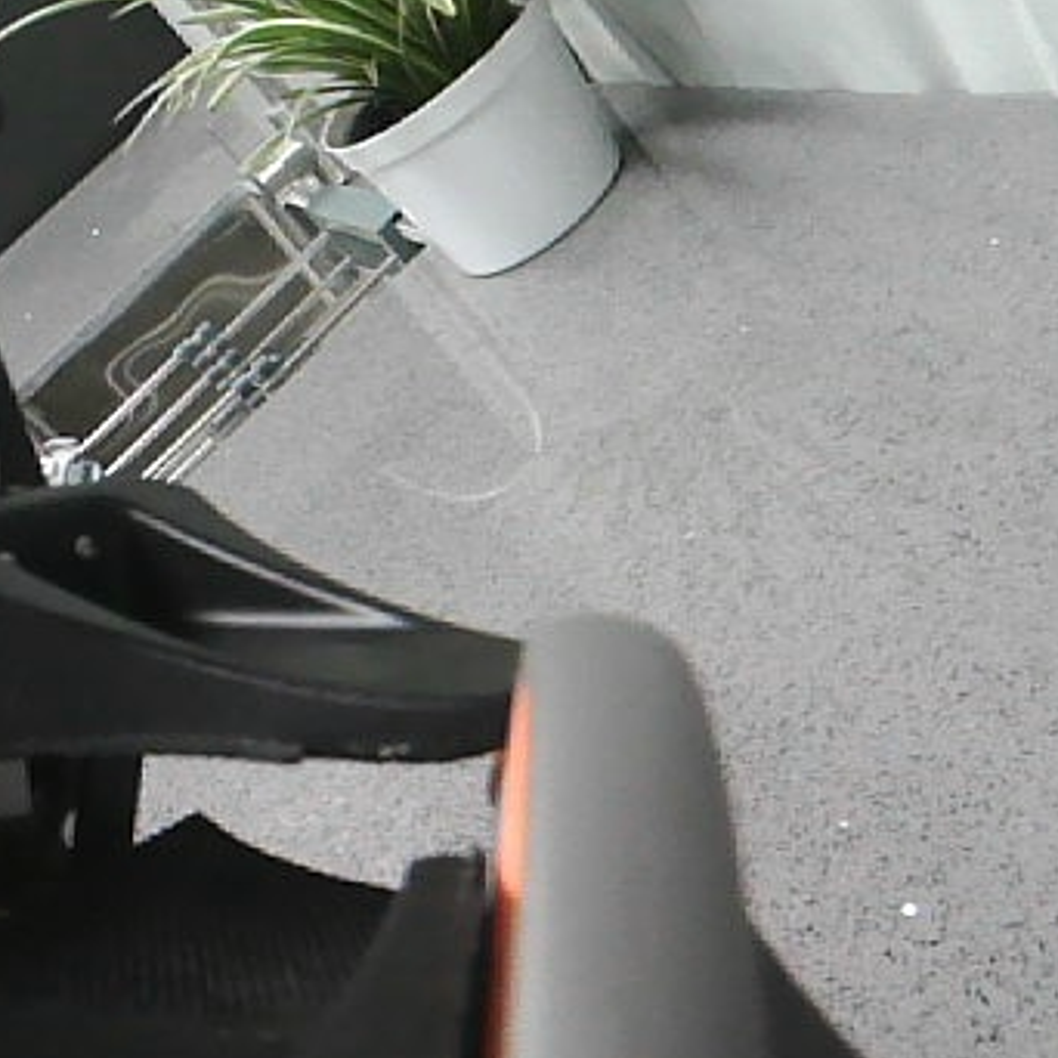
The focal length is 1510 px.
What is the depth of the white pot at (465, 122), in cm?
102.2
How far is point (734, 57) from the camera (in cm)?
99.8
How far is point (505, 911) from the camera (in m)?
0.094
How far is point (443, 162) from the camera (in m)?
0.993
